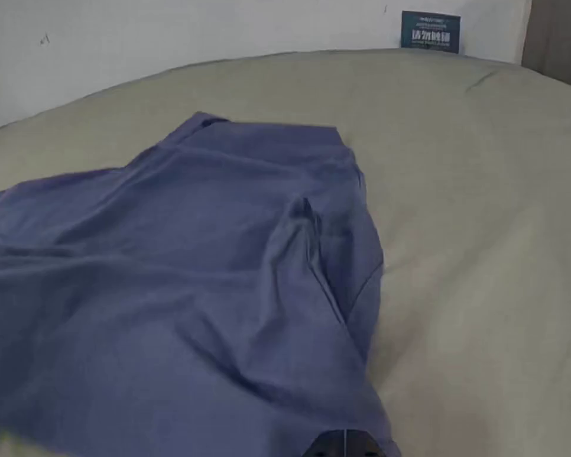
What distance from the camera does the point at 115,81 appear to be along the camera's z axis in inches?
40.35

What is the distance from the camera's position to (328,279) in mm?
202

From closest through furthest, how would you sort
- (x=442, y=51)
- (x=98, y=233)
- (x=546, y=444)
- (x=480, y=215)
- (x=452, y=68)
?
1. (x=546, y=444)
2. (x=480, y=215)
3. (x=98, y=233)
4. (x=452, y=68)
5. (x=442, y=51)

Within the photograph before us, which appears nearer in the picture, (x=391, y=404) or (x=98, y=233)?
(x=391, y=404)

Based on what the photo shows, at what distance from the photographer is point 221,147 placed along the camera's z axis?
0.33m

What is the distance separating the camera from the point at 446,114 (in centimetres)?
40.9

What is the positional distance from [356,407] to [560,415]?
0.405 ft

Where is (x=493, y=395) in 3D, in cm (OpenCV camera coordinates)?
(11.4, 9.1, 14.5)

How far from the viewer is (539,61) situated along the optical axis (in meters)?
0.64

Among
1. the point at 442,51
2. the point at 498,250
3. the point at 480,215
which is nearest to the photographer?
the point at 498,250

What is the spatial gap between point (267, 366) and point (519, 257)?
0.656ft

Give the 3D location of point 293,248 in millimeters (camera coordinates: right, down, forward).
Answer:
(5, 13, 220)

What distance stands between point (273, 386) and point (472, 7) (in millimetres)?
1097

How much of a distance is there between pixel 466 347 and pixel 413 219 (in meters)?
0.12

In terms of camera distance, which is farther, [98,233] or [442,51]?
[442,51]

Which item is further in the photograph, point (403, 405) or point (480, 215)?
point (480, 215)

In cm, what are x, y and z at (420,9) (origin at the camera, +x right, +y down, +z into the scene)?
(35.0, -65.7, 80.6)

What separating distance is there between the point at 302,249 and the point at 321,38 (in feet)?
2.96

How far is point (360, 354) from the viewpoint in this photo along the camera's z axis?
0.17m

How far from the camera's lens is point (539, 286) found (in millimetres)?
189

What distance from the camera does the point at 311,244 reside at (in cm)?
21.9

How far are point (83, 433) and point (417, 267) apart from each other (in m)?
0.25

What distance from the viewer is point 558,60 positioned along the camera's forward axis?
552 millimetres
